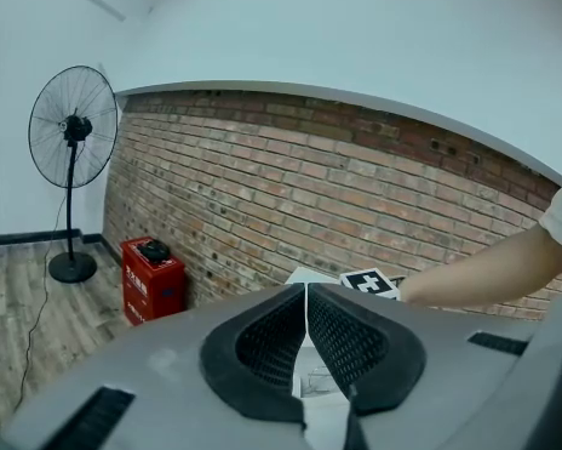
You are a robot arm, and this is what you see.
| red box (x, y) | [150, 279] |
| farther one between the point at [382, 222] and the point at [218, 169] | the point at [218, 169] |
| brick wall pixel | [310, 189] |
